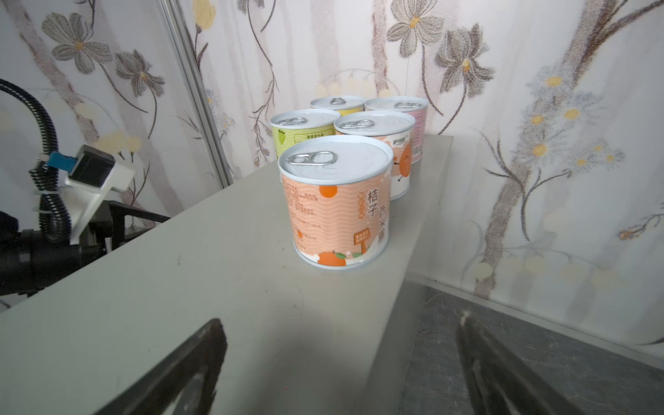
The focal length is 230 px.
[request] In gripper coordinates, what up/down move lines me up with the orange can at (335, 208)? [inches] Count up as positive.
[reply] 0.9
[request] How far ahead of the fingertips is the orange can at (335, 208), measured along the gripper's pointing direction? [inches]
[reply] 2.1
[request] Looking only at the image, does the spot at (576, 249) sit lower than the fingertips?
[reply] no
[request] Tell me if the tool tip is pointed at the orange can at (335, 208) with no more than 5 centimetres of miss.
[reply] yes
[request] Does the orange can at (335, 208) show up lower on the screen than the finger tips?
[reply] no
